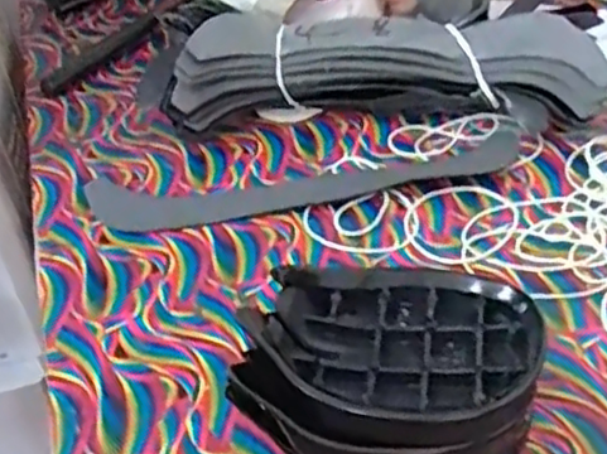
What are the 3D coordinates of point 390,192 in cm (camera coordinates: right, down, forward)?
(5.8, -2.3, 54.6)

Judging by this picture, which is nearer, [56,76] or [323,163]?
[323,163]

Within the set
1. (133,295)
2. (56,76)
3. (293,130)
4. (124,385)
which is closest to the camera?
(124,385)

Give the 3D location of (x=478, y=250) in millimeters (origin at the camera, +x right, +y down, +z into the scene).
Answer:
(107, 14, 499)

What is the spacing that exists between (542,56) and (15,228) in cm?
47.9

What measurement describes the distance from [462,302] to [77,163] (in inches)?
13.49

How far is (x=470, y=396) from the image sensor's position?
1.105 ft

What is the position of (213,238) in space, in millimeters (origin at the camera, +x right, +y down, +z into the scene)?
(-58, 8, 532)

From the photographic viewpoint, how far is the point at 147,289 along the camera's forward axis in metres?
0.50

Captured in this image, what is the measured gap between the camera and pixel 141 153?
61.9 cm

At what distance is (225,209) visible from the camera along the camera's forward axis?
55.2 centimetres

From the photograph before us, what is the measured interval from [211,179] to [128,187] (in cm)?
6.0

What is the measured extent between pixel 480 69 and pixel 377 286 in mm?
260

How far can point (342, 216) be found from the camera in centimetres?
53.7

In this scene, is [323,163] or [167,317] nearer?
[167,317]

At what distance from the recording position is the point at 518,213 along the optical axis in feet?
1.72

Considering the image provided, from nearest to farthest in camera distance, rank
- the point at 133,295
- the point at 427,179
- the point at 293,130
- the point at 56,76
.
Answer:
the point at 133,295, the point at 427,179, the point at 293,130, the point at 56,76

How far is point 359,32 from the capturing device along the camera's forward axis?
0.61 metres

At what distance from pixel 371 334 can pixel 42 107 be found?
1.398ft

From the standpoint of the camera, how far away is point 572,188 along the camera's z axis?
54.0 centimetres

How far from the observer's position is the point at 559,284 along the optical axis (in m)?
0.48

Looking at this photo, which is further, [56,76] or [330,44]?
[56,76]

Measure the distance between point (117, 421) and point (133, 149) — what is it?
0.26 m
